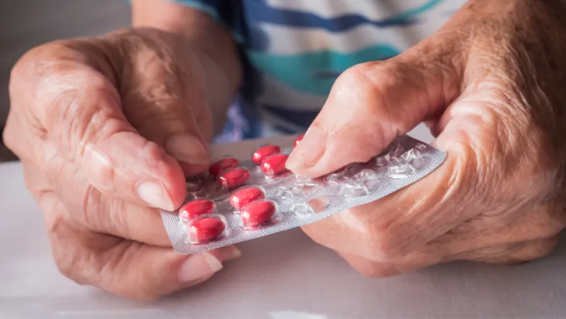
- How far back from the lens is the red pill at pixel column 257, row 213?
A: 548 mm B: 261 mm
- B
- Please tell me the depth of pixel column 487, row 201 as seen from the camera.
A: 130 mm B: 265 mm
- B
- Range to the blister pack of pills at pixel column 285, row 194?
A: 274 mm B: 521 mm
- A
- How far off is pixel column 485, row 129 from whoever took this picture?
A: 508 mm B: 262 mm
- B
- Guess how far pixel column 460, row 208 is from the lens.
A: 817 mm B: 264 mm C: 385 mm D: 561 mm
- B
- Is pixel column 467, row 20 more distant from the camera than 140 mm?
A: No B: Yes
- B
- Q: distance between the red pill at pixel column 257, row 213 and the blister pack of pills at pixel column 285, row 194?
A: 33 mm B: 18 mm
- B
